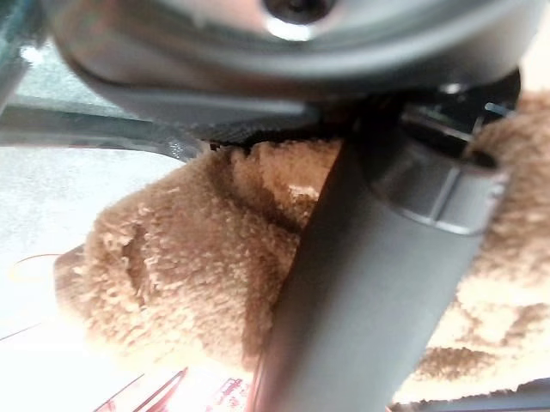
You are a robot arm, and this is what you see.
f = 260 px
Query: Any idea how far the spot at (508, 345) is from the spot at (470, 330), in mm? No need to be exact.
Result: 11 millimetres.
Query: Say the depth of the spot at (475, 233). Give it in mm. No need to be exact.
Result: 61 millimetres.
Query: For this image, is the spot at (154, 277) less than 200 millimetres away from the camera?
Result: Yes.
